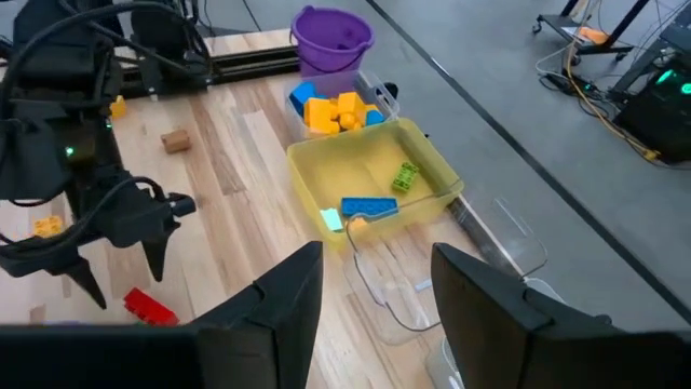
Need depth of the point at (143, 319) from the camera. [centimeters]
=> 44 cm.
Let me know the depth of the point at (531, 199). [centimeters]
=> 189 cm.
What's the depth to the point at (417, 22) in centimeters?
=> 297 cm.
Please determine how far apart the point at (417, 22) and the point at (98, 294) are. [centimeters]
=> 317 cm.
